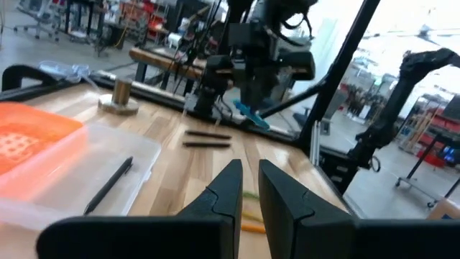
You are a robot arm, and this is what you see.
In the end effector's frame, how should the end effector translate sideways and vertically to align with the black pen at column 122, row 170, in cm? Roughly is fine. Left 19 cm, down 13 cm
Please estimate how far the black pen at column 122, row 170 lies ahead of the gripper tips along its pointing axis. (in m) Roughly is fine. 0.23 m
